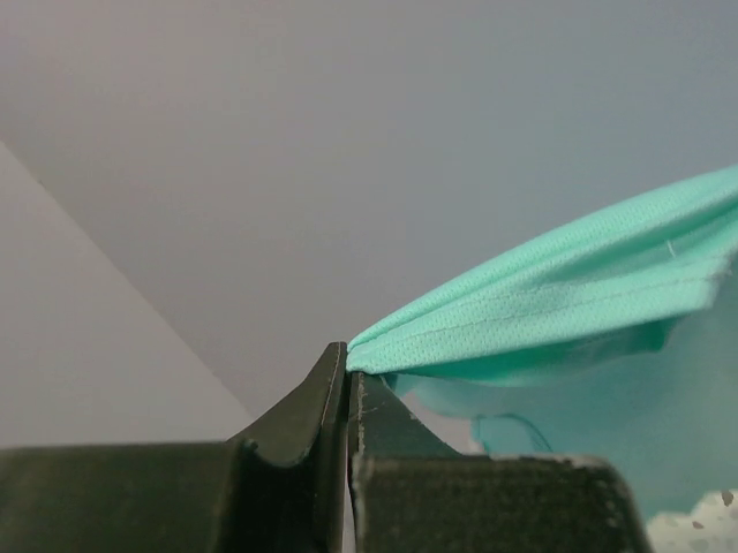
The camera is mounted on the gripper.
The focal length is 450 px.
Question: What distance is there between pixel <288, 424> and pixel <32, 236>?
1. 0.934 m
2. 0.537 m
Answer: 2

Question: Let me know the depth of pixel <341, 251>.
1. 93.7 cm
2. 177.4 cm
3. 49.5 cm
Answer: 3

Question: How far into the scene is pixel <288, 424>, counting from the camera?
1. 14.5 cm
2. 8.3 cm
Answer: 2

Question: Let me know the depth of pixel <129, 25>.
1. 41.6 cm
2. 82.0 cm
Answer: 1

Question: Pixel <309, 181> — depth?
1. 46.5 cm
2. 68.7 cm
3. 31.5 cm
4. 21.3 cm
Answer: 1

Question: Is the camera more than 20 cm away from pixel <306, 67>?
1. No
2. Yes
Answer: 2

